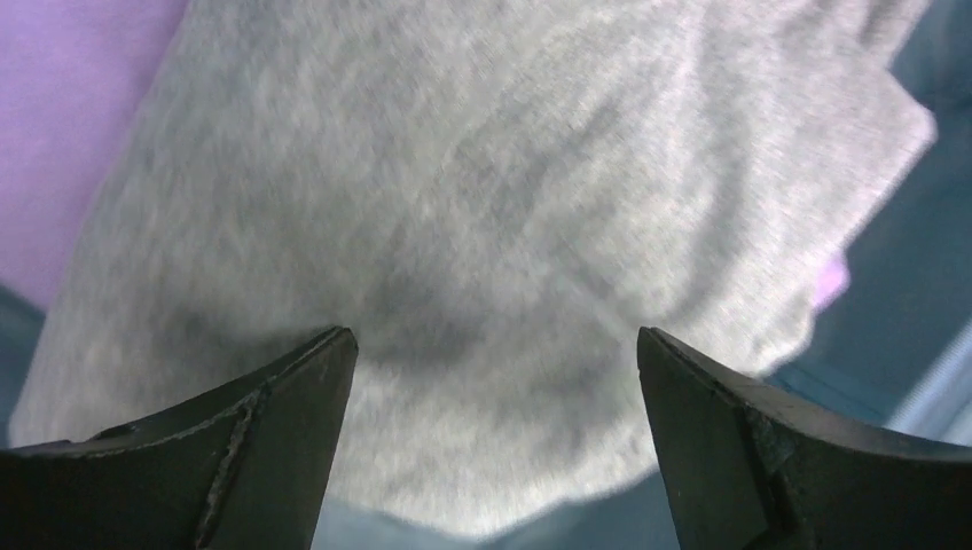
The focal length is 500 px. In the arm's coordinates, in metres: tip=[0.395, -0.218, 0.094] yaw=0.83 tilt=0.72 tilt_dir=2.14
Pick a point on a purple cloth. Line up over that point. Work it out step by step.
Purple cloth: pixel (83, 46)
Going straight down, the gripper lands at: (490, 333)
Offset right in the picture ≈ -0.094 m
Offset up in the picture ≈ 0.076 m
Picture right, in the arm's axes = (cos(yaw), sin(yaw)) = (cos(0.83), sin(0.83)) = (0.675, 0.738)
Picture up, in the arm's axes = (-sin(yaw), cos(yaw)) = (-0.738, 0.675)
Move = offset right × picture right + offset up × picture up = -0.094 × (0.675, 0.738) + 0.076 × (-0.738, 0.675) = (-0.120, -0.018) m
Target = tip + move = (0.395, -0.218) + (-0.120, -0.018) = (0.275, -0.236) m
Length of the move = √((-0.120)² + (-0.018)²) = 0.121 m
Lined up before moving (within 0.02 m)? 0.121 ≥ 0.02, so no
